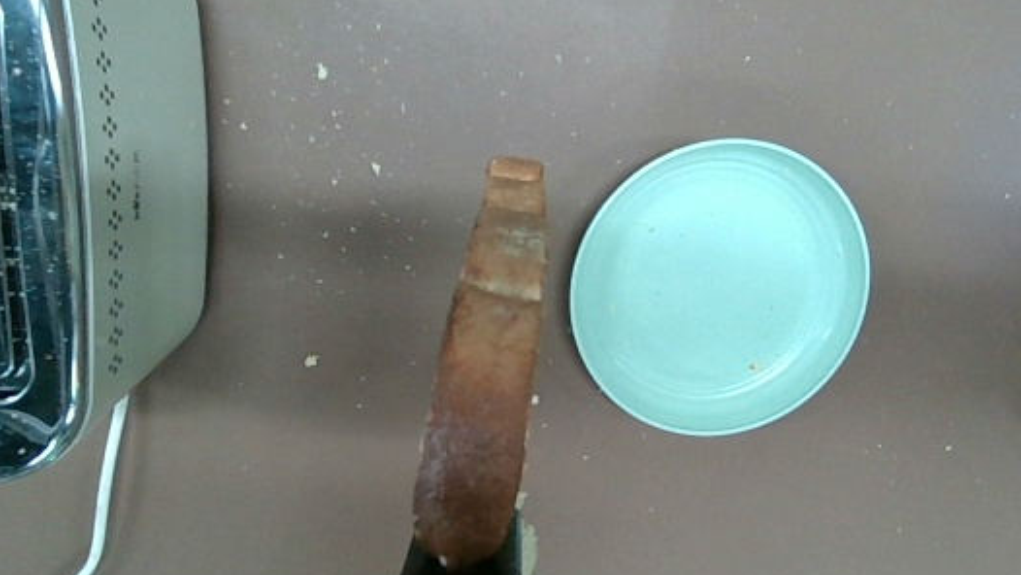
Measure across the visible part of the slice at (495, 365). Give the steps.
Real span ≈ 1.8 cm
Endpoints: (439, 357), (534, 372)
Span in the image = √((534 - 439)² + (372 - 357)²) = 96 px
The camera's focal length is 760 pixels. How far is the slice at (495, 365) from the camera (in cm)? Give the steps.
Depth = focal length × real span / span in the image = 760 × 1.8 / 96 = 14.2 cm
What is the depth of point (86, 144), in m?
0.291
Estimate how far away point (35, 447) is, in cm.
30.6
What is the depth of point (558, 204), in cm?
48.4
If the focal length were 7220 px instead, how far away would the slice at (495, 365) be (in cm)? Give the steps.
Depth = focal length × real span / span in the image = 7220 × 1.8 / 96 = 135.4 cm
